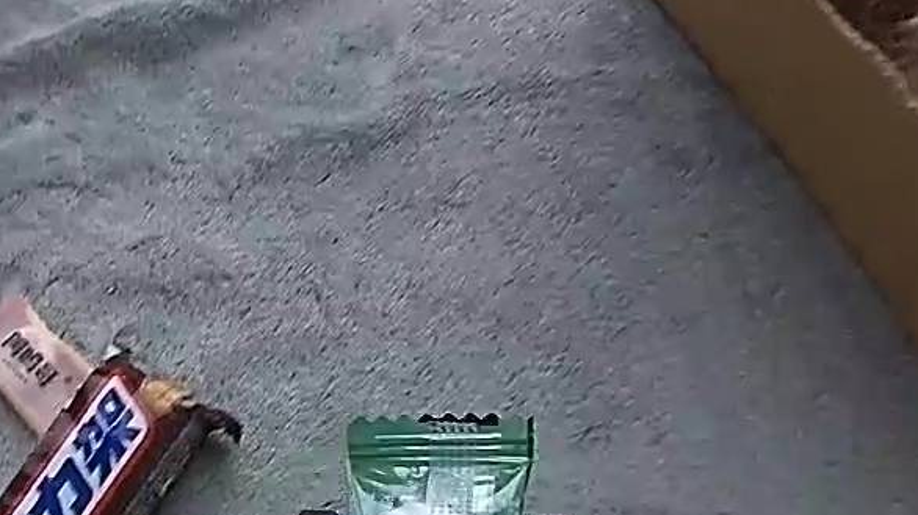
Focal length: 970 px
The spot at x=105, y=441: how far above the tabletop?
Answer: It's 0.019 m up.
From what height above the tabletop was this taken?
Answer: It's 0.191 m up.
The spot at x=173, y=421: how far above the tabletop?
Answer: It's 0.017 m up.
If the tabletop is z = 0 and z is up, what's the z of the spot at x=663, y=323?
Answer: It's 0.000 m up.
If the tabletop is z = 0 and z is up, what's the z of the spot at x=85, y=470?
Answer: It's 0.019 m up.
